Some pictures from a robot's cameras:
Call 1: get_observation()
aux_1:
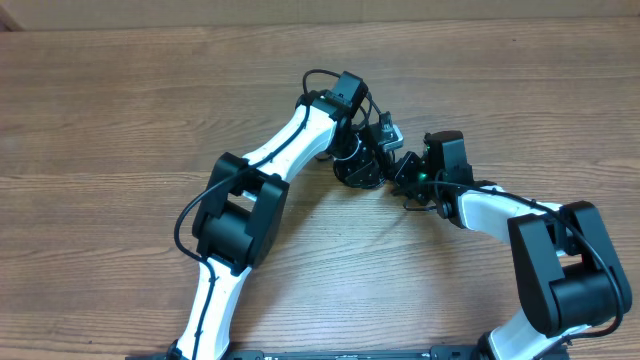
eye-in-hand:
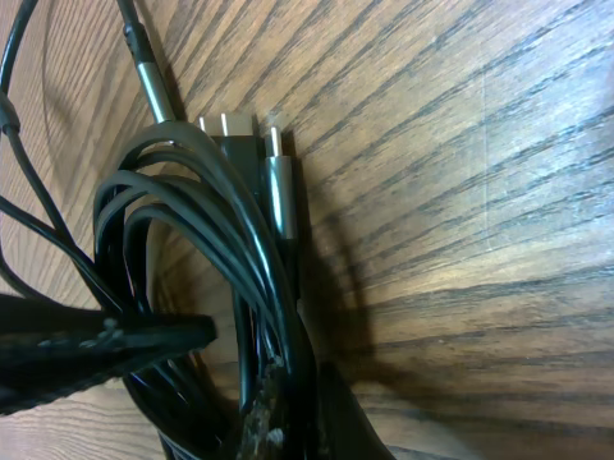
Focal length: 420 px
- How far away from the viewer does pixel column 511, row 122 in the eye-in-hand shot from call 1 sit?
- Its depth is about 7.0 centimeters.
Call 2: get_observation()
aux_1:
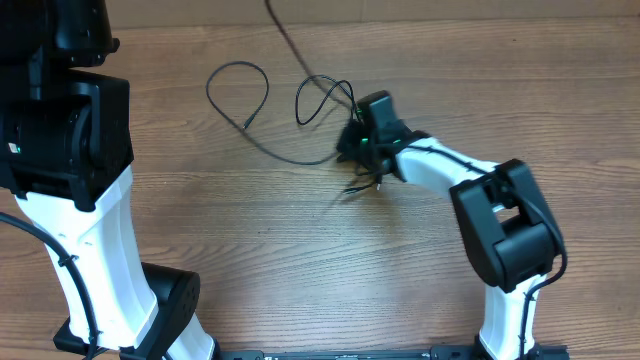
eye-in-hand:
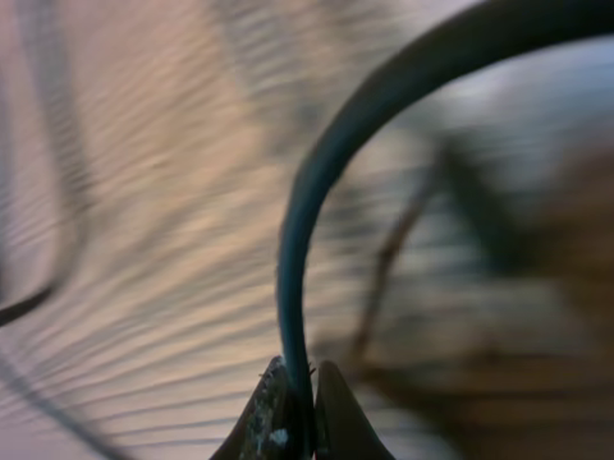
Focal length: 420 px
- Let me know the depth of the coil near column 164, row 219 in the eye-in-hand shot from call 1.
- 11.5 centimeters, roughly.
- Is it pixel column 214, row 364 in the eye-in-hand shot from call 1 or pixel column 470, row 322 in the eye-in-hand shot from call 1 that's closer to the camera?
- pixel column 470, row 322 in the eye-in-hand shot from call 1
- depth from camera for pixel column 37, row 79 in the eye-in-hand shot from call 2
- It's about 19.1 centimeters away.
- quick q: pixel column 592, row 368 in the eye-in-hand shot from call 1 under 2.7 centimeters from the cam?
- no
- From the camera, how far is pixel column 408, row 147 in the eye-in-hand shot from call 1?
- Approximately 8.5 centimeters.
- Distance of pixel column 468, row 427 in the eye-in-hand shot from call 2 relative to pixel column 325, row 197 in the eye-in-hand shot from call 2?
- 6.1 centimeters or so.
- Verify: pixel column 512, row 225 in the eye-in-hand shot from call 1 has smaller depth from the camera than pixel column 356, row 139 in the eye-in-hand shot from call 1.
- yes
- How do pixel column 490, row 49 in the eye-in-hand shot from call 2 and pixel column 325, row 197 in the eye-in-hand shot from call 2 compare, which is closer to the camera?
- It looks like pixel column 490, row 49 in the eye-in-hand shot from call 2 is nearer.
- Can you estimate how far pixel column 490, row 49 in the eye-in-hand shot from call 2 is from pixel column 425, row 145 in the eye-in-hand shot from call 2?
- About 2.2 centimeters.
